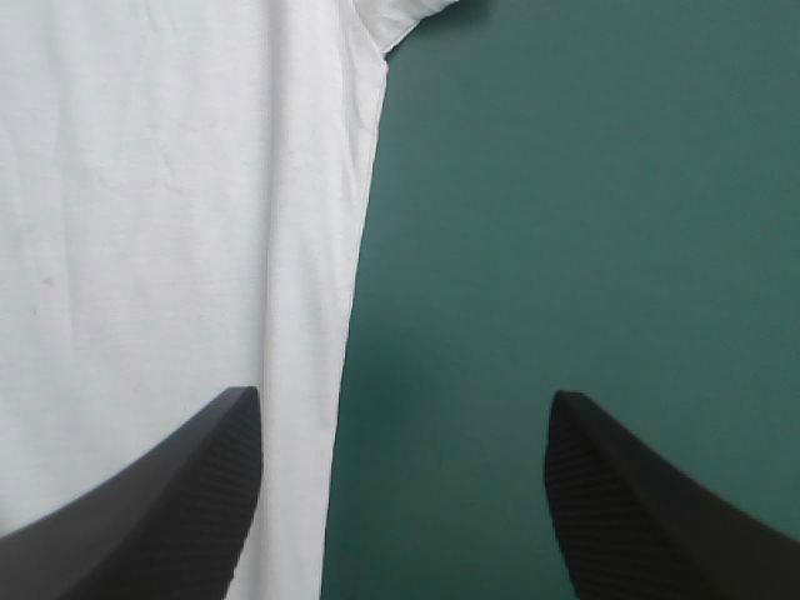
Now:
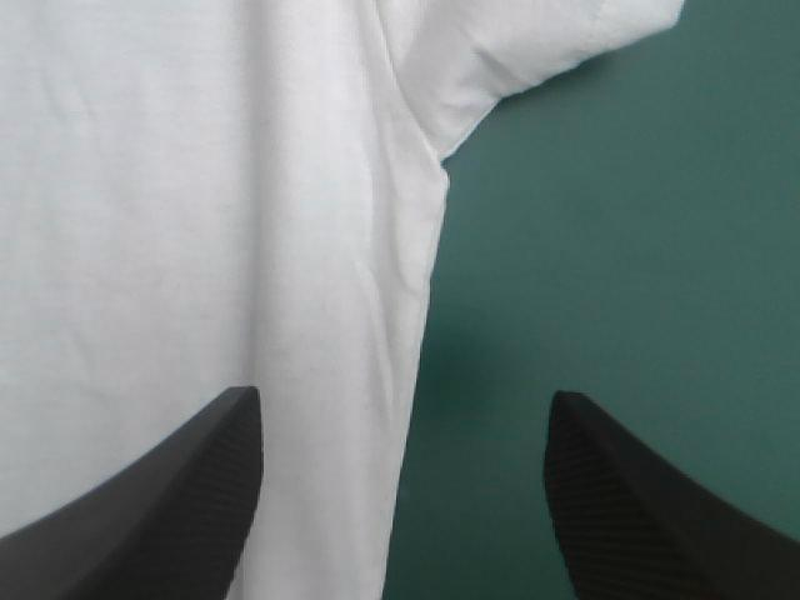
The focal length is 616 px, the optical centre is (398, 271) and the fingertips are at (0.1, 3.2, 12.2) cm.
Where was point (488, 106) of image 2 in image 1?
[410, 25]
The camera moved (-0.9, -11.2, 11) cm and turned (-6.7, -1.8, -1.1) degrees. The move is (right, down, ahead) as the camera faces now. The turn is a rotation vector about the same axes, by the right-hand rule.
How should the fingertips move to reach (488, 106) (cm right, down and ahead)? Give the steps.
Same point in image 1: (410, 25)
Lens distortion: small
Without the rotation = (410, 25) rotated by (6.7, 1.8, 1.1) degrees = (436, -63)
Shift in y = -63 - 106 = -169 px
Pixels from centre = -63 - 271 = -334 px
Depth = (focal length * move down - pixels from centre * move ahead) / shift = (616 * (-11.2) - (-334) * 11) / (-169) = (-6899.2 - (-3674)) / (-169) = -3225.2 / (-169) = 19.1 cm
Right of the camera = (x - centre x) * depth / focal length = (488 - 398) * 19.1 / 616 = 2.8 cm
Down from the camera = (y - centre y) * depth / focal length = (106 - 271) * 19.1 / 616 = -5.1 cm
Offset = (right, down, depth) - fingertips = (2.8, -5.1, 19.1) - (0.1, 3.2, 12.2) = (2.7, -8.3, 6.9) cm
Between the fingers? no
